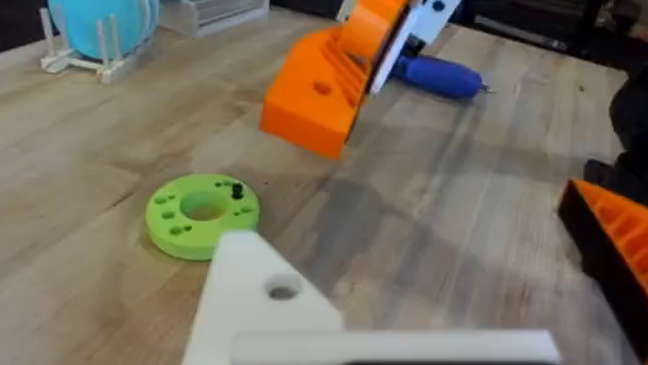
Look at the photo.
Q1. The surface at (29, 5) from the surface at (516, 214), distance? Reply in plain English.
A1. Roughly 3.420 m in a straight line.

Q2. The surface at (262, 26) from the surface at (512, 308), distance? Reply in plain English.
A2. Roughly 0.612 m in a straight line.

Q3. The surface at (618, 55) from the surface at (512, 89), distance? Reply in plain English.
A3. Roughly 1.034 m in a straight line.

